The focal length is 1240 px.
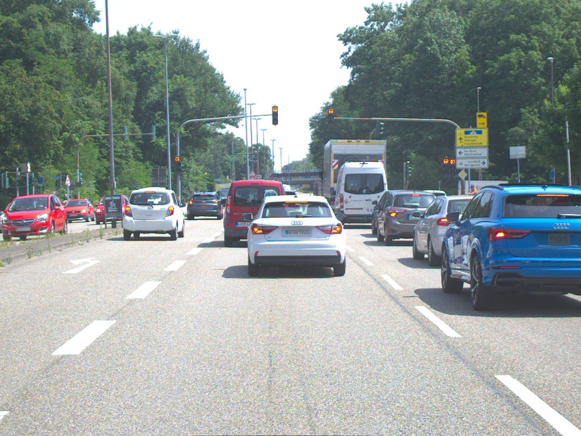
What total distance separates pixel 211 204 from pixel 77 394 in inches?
2164

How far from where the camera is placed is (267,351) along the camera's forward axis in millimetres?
11790

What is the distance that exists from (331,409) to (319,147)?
48.8 m

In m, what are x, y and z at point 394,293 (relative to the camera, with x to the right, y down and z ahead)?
(1.55, 1.12, 18.49)

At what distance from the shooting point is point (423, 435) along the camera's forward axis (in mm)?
7896

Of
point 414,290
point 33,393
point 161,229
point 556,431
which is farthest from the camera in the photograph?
point 161,229

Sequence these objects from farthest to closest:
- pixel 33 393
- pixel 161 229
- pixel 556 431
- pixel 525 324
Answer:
pixel 161 229 → pixel 525 324 → pixel 33 393 → pixel 556 431

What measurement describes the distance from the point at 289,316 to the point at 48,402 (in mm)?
6350

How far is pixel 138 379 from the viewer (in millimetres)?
10204

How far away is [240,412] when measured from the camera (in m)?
8.73

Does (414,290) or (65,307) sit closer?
(65,307)

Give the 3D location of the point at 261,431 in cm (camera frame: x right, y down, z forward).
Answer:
(-19, 137, 805)

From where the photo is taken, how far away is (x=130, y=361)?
1112 centimetres

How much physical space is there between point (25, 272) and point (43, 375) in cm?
1250

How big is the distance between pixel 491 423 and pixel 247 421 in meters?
1.64

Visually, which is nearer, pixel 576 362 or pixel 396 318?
pixel 576 362

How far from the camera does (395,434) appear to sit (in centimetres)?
786

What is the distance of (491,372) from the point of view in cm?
1061

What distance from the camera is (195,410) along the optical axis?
8756mm

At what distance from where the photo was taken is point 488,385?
9.95 meters

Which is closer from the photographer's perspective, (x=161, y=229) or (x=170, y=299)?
(x=170, y=299)

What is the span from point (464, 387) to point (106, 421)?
298cm

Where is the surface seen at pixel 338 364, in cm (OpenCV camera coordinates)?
(43, 129, 1099)
